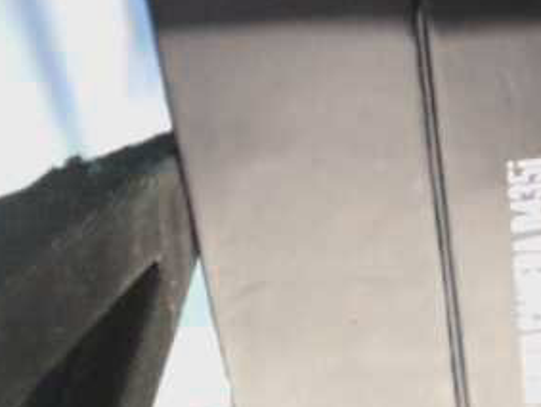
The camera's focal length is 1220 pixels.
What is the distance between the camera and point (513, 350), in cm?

16.1 centimeters

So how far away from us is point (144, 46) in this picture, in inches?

14.1 inches

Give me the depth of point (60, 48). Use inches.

10.9 inches

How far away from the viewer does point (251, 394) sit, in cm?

16.7 centimeters

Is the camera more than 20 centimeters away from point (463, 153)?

No

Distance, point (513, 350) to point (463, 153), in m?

0.030 meters

